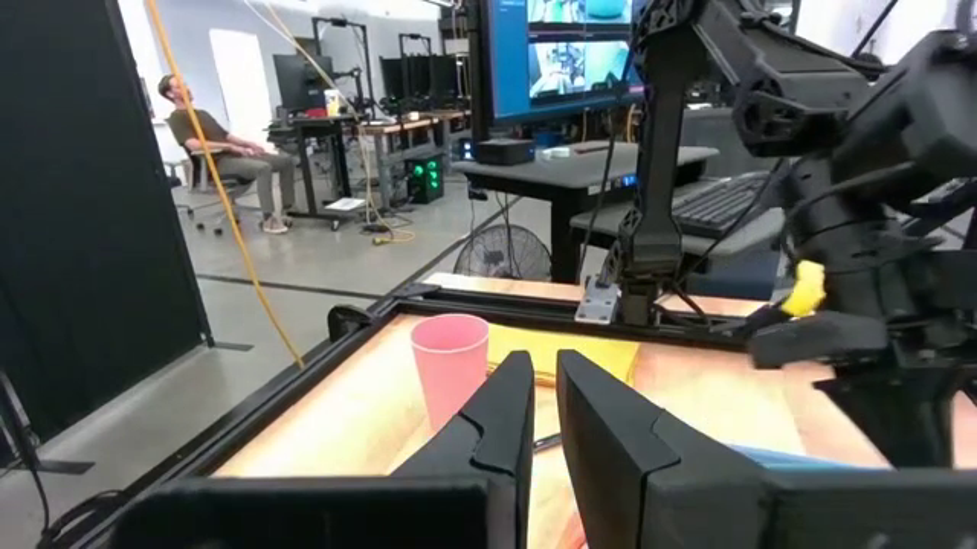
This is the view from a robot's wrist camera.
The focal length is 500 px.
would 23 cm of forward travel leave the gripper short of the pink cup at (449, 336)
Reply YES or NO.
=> YES
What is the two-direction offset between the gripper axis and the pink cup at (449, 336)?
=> 5.7 cm left, 17.7 cm down.
